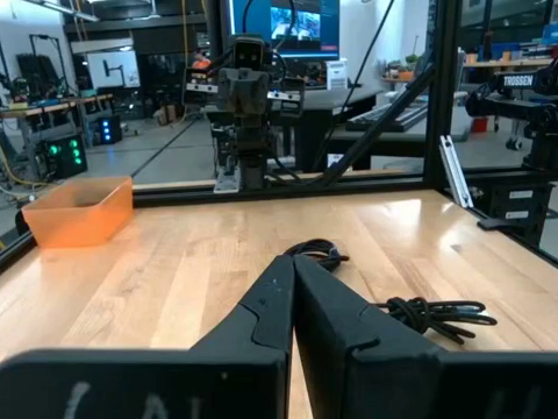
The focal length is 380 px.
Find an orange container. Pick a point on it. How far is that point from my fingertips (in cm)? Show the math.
Where the fingertips would meet: at (290, 278), depth ≈ 11.0 cm
Orange container: at (80, 214), depth ≈ 57.2 cm
Ahead = object depth - fingertip depth = 57.2 - 11.0 = 46.2 cm
Right of the fingertips ≈ -27.6 cm
Down from the fingertips ≈ -1.6 cm
Straight-line distance = sqrt(ahead^2 + right^2 + down^2) = sqrt(46.2^2 + (-27.6)^2 + (-1.6)^2) = 53.8 cm
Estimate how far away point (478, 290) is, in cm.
41.4
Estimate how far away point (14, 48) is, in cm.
482.2
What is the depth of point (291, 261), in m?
0.103
